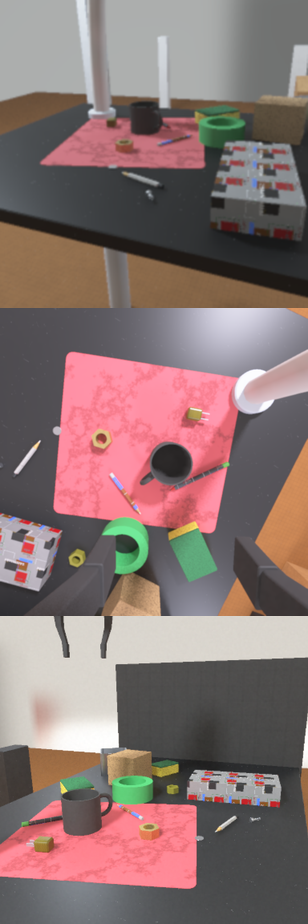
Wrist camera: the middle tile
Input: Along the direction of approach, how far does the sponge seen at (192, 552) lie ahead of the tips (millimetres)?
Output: Roughly 324 mm ahead of the tips.
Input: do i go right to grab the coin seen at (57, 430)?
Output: nope
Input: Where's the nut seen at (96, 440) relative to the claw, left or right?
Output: Easy: left.
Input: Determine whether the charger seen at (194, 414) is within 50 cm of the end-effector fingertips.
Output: yep
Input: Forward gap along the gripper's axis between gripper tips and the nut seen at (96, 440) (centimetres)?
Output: About 34.1 cm, forward only.
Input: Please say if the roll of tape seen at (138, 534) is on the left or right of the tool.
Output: That's left.
